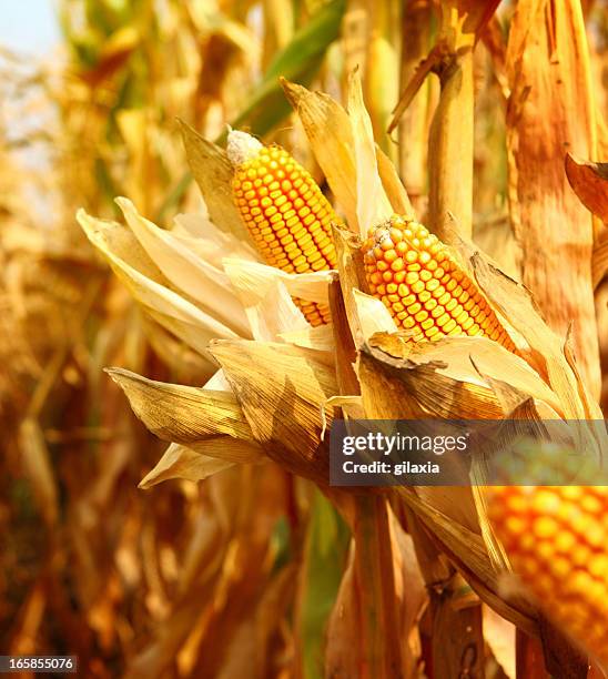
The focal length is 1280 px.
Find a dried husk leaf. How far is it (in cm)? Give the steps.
Position in the image: (366, 163)
Endpoints: (354, 72), (374, 225)
Apparent span = √((374 - 354)² + (225 - 72)²) = 154 px
Actual span ≈ 9.5 cm
Depth = focal length × actual span / apparent span = 1280 × 9.5 / 154 = 79.0 cm
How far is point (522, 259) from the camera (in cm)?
85.2
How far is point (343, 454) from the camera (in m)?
0.749
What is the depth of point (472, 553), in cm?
71.9
